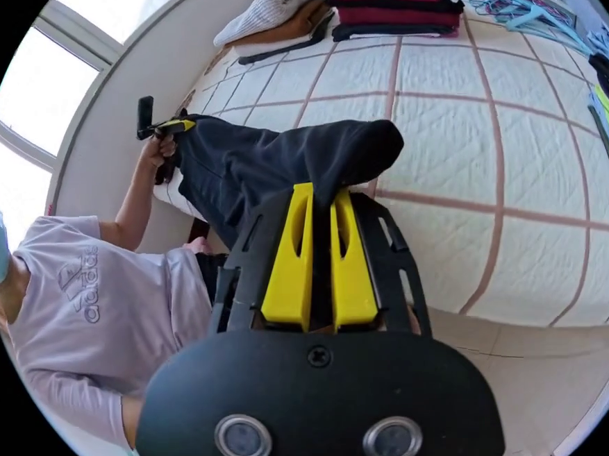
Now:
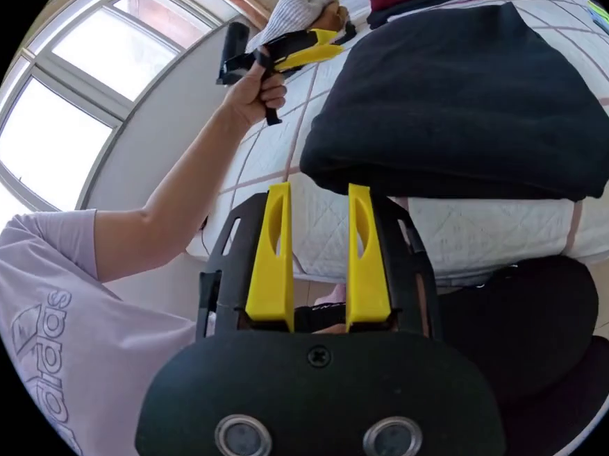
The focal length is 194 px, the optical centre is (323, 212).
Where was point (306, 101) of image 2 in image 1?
[255, 104]
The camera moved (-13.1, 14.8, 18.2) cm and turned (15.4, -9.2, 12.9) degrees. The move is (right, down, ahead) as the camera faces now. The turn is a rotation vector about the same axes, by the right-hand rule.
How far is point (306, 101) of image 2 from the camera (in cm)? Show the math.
Same point in image 1: (255, 104)
Lens distortion: too large to triangulate
Estimated depth ≈ 42.2 cm
